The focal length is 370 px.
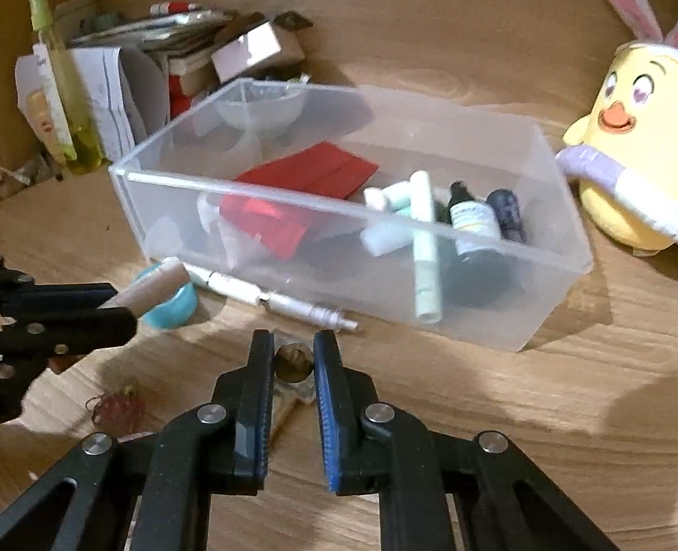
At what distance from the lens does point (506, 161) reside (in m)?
0.268

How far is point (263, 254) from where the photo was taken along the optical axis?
19.7cm

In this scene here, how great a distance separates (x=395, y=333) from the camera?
204 millimetres

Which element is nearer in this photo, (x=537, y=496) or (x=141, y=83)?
(x=537, y=496)

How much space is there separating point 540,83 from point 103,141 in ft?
1.533

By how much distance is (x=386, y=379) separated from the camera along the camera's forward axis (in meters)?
0.184

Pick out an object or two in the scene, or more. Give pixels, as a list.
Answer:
- yellow chick plush [654, 154]

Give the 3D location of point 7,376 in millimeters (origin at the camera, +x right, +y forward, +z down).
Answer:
(-100, 77, 34)

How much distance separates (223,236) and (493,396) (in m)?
0.170

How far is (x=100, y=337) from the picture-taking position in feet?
0.419

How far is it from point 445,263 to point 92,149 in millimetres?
378

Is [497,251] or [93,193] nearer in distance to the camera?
[497,251]

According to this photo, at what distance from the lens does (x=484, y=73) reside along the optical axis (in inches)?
12.46

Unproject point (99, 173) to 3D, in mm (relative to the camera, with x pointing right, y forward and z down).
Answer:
(-254, 323, -108)

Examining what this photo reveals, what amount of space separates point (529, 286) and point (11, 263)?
1.241ft

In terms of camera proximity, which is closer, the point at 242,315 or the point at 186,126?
the point at 242,315

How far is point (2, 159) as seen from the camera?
315 mm

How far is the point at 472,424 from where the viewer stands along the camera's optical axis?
0.165 metres
